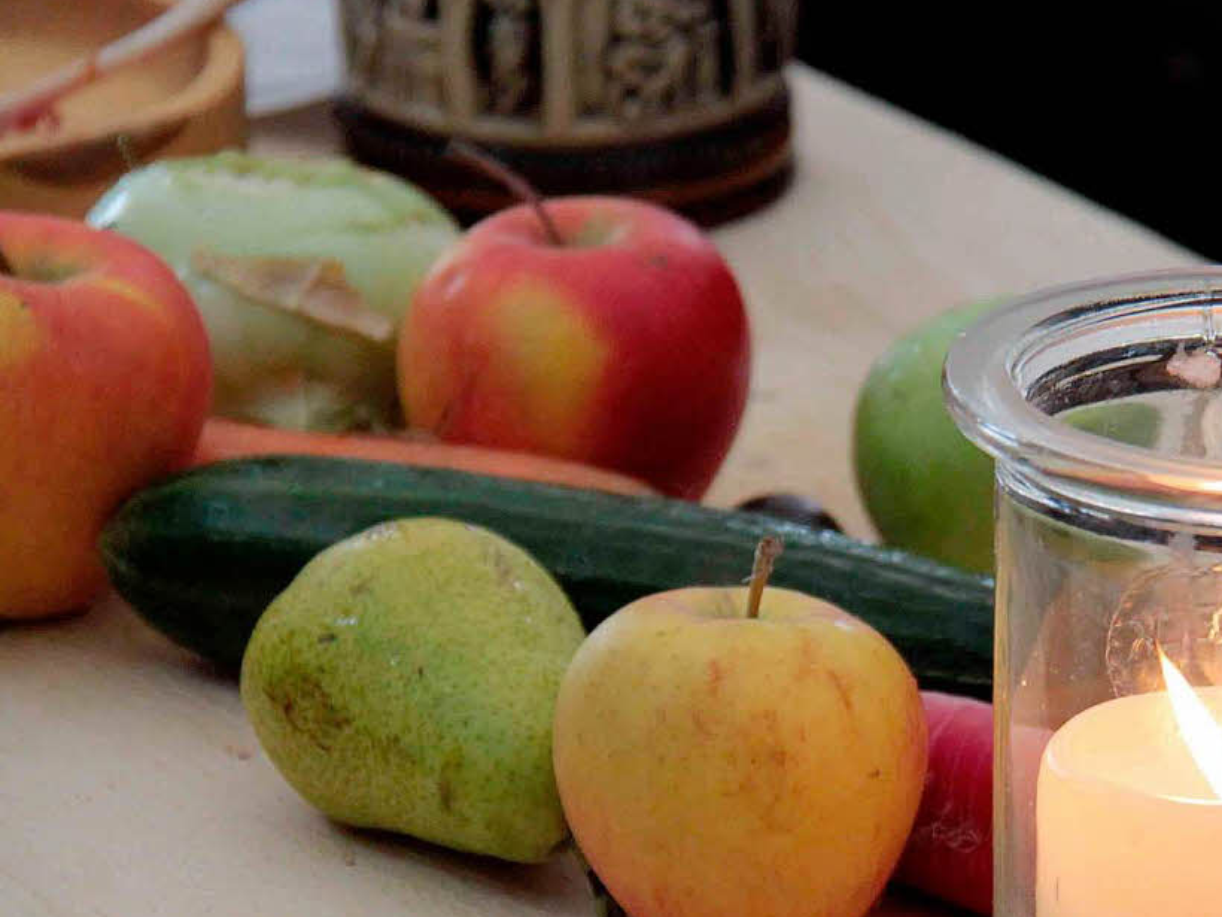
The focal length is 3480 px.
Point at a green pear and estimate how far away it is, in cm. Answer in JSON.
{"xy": [420, 688], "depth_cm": 68.7}
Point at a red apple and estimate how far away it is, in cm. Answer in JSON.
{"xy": [581, 340], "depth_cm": 81.5}
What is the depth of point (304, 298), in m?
0.843
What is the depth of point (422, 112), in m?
1.015
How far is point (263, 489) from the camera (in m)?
0.771
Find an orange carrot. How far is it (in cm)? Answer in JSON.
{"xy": [406, 452], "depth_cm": 82.0}
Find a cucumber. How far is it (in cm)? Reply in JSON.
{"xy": [577, 536], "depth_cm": 75.7}
